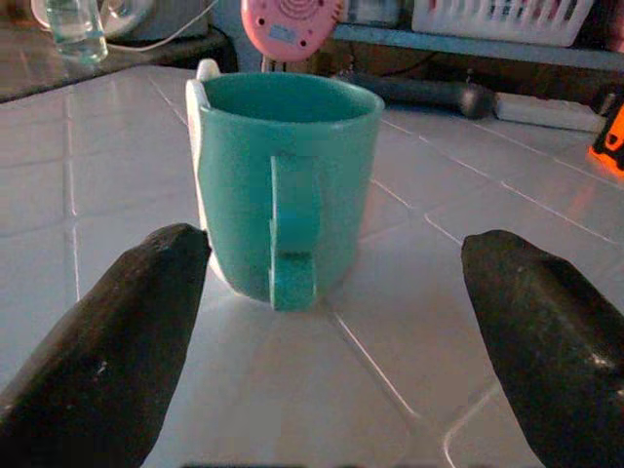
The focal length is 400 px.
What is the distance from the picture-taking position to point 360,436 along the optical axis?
0.441ft

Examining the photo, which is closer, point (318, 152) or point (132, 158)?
point (318, 152)

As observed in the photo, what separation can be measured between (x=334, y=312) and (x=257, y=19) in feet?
1.450

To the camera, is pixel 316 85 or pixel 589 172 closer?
pixel 316 85

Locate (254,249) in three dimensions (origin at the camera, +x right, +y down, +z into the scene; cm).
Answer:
(-2.2, 0.9, 15.9)

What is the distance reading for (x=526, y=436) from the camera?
0.243 ft

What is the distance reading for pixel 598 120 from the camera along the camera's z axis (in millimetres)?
459

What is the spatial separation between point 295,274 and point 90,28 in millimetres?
622

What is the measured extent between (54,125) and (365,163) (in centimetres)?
35.0

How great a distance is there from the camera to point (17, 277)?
189 millimetres

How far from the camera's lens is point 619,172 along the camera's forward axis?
1.202ft

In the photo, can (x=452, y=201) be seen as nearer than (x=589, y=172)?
Yes

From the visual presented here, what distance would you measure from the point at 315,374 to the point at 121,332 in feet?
0.350

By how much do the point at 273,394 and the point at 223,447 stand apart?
0.025 metres

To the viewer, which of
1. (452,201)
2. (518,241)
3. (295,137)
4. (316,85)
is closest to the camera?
(518,241)

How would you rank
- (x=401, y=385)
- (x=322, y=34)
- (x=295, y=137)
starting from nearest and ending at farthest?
1. (x=295, y=137)
2. (x=401, y=385)
3. (x=322, y=34)

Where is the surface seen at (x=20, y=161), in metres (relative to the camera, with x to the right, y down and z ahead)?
(-0.218, -0.050, 0.299)

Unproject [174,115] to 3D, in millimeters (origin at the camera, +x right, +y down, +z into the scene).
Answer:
(-144, -119, 420)

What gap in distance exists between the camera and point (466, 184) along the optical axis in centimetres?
31.9

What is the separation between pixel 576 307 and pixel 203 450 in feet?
0.377

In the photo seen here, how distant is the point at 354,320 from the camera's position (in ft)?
0.592

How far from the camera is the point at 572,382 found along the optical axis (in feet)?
0.203

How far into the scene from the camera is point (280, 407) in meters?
0.141
